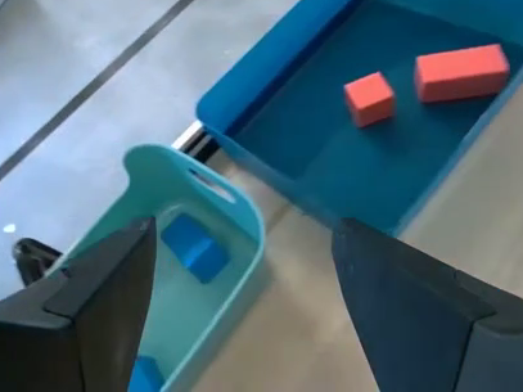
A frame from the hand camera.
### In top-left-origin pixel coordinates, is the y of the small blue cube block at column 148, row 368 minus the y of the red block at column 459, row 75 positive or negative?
positive

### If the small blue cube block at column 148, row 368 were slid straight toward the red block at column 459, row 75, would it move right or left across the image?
right

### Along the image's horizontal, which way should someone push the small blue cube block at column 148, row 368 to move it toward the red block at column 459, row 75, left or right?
right

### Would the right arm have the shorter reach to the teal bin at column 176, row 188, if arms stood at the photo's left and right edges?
no

